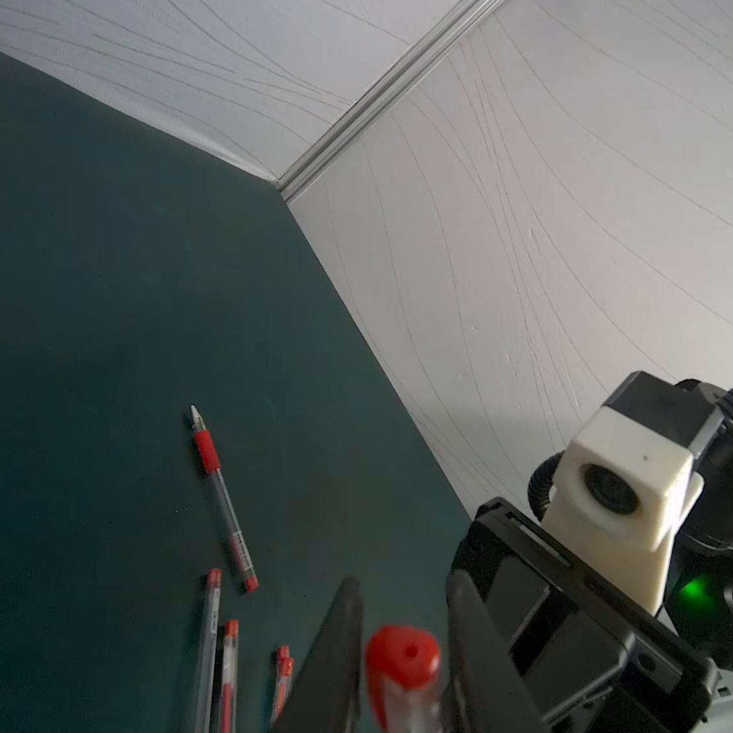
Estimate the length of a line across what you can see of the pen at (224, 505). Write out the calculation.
Actual size ≈ 13.5 cm
Edges: (192, 405), (252, 590)
Apparent size = √((252 − 192)² + (590 − 405)²) = 194 px
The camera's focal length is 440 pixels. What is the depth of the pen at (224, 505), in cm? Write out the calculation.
Depth = focal length × actual size ÷ apparent size = 440 × 13.5 ÷ 194 = 30.6 cm
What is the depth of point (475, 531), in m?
0.206
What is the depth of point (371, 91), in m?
0.744
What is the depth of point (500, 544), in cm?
19.6
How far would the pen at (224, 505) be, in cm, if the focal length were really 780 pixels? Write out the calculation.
Depth = focal length × actual size ÷ apparent size = 780 × 13.5 ÷ 194 = 54.3 cm
